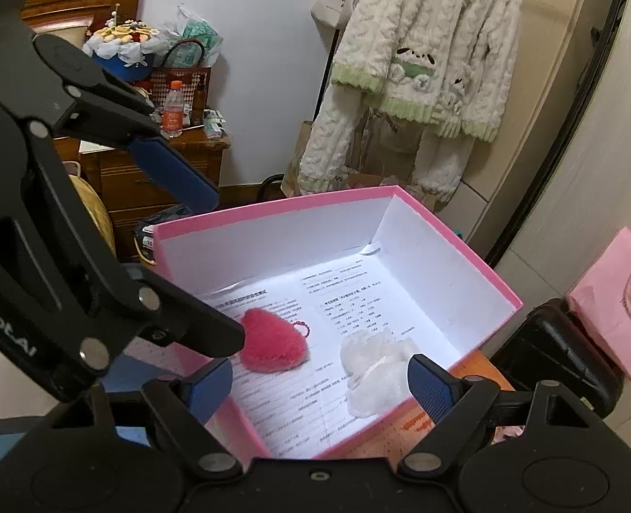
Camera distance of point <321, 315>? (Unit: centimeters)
37.2 centimeters
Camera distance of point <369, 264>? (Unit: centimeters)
45.5 centimeters
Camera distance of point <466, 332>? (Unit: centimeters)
36.3 centimeters
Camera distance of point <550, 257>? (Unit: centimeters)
84.9 centimeters
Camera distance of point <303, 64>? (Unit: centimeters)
129.2 centimeters
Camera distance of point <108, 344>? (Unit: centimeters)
7.1 centimeters
